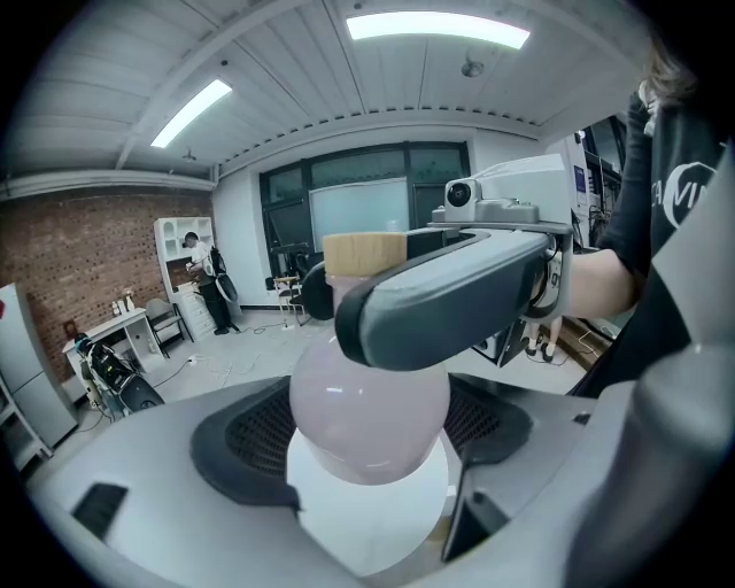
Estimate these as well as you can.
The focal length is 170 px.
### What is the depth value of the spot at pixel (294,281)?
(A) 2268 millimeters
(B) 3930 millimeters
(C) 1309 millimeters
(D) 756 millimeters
A

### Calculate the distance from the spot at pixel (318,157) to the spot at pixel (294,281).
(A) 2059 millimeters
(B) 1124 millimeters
A

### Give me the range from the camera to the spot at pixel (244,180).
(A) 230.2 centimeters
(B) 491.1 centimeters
A

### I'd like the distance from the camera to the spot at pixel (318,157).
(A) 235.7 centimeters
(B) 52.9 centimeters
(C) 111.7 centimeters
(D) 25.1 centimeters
A

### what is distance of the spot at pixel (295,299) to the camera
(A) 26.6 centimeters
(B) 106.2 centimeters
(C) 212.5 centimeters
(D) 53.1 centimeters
C

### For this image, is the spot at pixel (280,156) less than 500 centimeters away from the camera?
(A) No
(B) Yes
B

